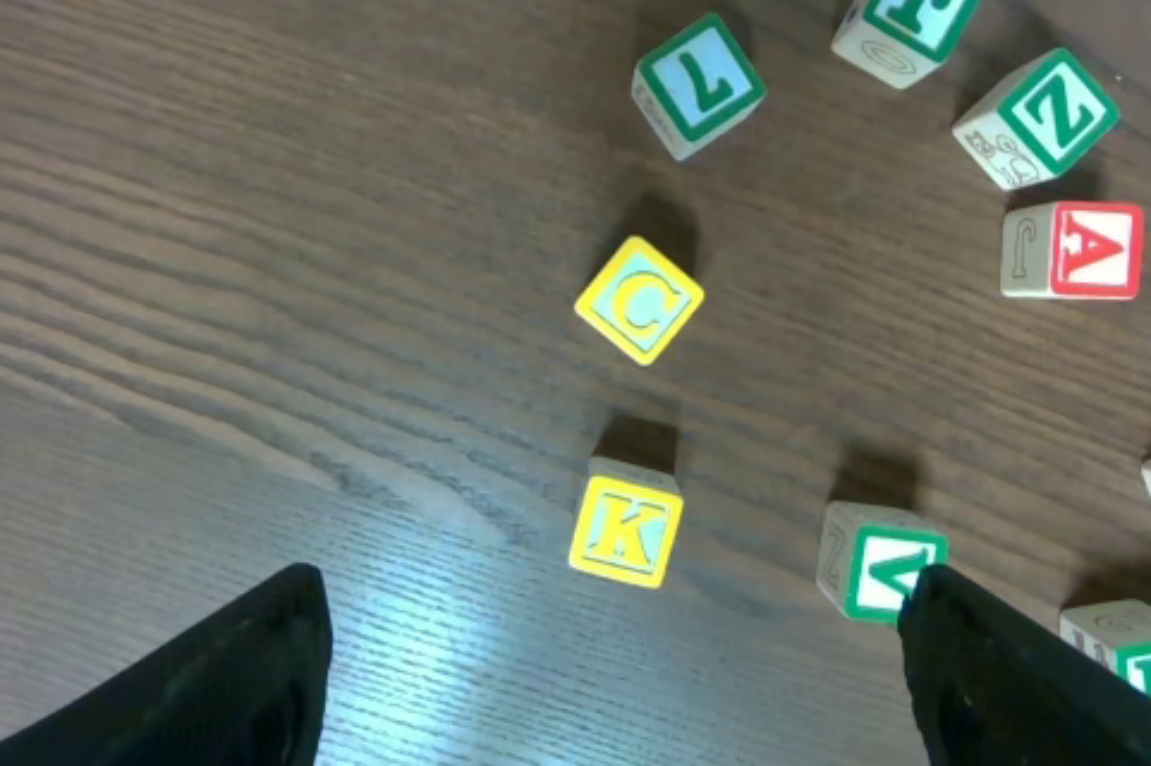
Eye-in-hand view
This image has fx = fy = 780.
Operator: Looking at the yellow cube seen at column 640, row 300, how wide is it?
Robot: ~2.9 centimetres
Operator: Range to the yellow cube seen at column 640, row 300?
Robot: ~23.8 centimetres
